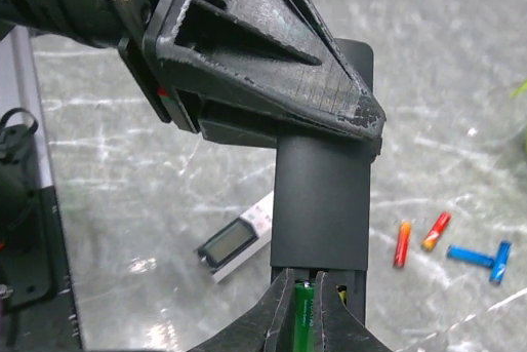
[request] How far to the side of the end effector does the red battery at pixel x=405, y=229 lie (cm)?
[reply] 8.5 centimeters right
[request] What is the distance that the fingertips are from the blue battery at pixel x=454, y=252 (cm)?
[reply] around 26.1 centimeters
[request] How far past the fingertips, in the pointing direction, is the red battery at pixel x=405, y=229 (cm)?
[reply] around 16.7 centimeters
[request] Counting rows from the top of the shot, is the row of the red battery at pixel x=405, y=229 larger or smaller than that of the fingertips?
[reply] smaller
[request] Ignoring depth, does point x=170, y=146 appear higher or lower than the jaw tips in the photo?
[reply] higher
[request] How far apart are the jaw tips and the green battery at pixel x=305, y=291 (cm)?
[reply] around 0.8 centimeters
